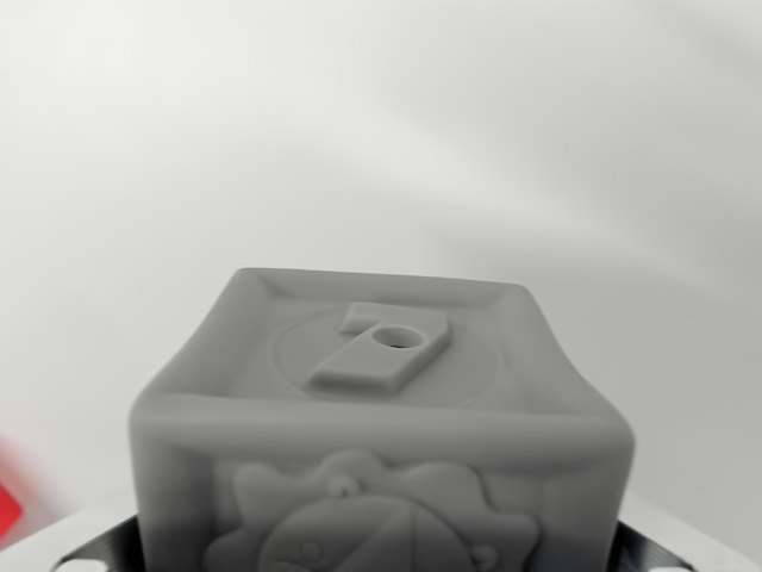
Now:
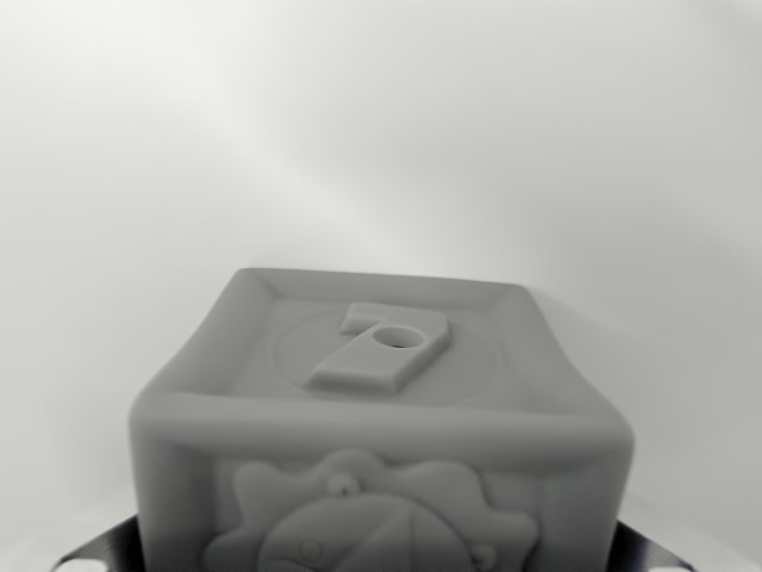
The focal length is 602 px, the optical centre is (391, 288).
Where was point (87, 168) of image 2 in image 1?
[269, 132]
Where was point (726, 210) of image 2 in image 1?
[634, 107]
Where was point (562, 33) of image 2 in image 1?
[525, 20]
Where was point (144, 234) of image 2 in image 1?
[302, 166]
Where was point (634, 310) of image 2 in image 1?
[589, 175]
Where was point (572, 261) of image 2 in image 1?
[548, 150]
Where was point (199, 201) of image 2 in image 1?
[332, 143]
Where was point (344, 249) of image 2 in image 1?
[416, 160]
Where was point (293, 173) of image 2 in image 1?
[383, 119]
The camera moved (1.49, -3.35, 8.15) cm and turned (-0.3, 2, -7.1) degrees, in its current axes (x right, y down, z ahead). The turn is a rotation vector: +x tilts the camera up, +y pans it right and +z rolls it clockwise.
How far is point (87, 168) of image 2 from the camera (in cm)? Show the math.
Match in image 1: (269, 132)
Lens distortion: small
Corrected for the turn = (269, 132) rotated by (0.3, -2, 7.1) degrees = (267, 112)
Shift in x = 267 − 87 = 180 px
Pixels from centre = 267 − 391 = -124 px
Depth = (focal length × move right − pixels from centre × move ahead) / shift = (602 × 1.49 − (-124) × 8.15) / 180 = (896.98 − (-1010.6)) / 180 = 1907.58 / 180 = 10.6 cm
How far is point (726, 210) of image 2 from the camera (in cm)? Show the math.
Match in image 1: (634, 107)
Lens distortion: small
Corrected for the turn = (634, 107) rotated by (0.3, -2, 7.1) degrees = (631, 136)
Shift in x = 631 − 726 = -95 px
Pixels from centre = 631 − 391 = 240 px
Depth = (focal length × move right − pixels from centre × move ahead) / shift = (602 × 1.49 − 240 × 8.15) / (-95) = (896.98 − 1956) / (-95) = -1059.02 / (-95) = 11.1 cm
